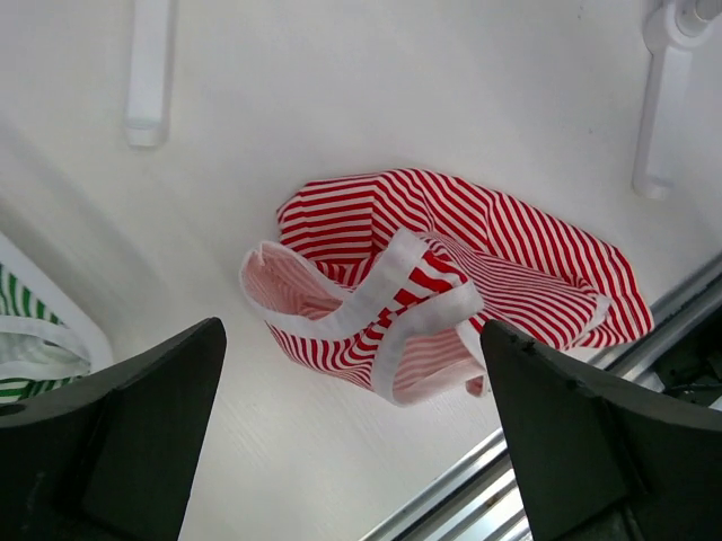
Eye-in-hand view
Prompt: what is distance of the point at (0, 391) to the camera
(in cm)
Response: 31

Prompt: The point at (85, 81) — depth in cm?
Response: 39

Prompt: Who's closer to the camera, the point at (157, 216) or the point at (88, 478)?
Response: point at (88, 478)

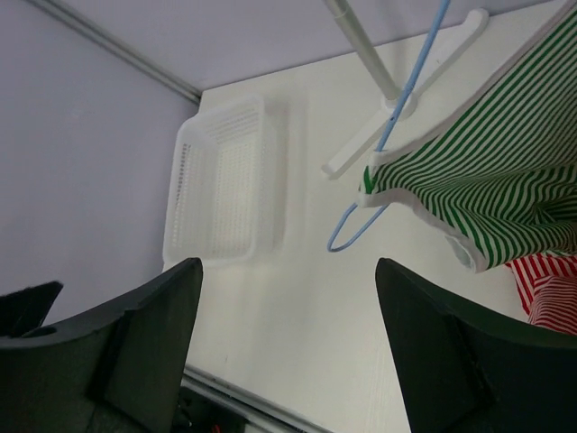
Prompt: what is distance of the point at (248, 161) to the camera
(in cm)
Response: 82

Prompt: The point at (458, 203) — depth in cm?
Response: 33

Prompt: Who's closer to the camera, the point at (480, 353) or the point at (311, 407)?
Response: point at (480, 353)

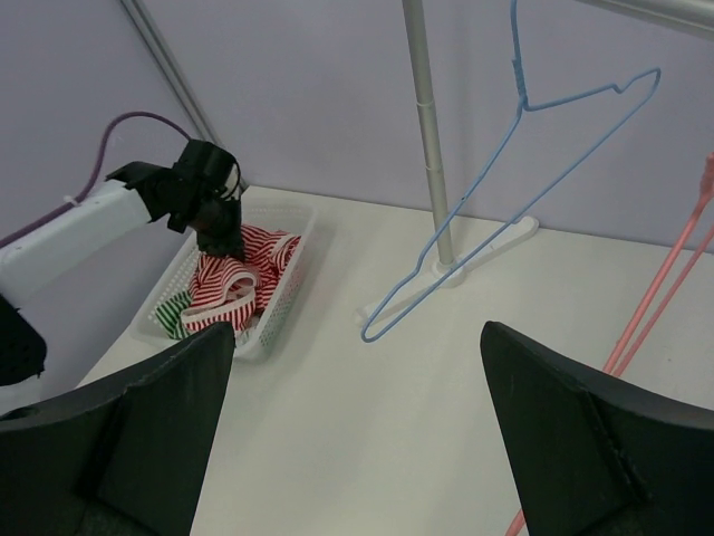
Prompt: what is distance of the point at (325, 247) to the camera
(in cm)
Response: 91

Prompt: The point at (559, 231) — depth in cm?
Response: 78

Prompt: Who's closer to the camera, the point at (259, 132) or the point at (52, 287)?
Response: point at (52, 287)

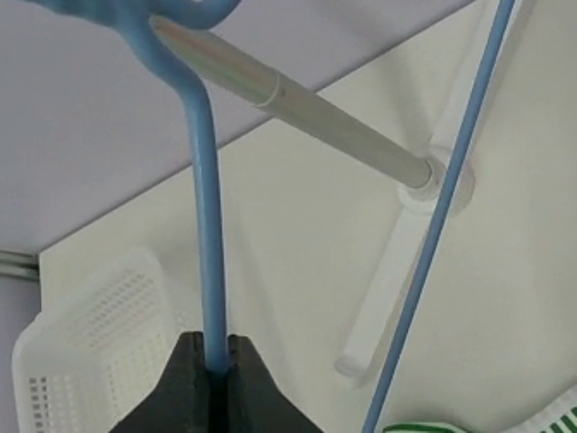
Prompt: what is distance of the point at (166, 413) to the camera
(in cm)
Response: 10

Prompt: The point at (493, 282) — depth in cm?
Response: 54

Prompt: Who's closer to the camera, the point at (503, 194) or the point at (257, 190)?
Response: point at (503, 194)

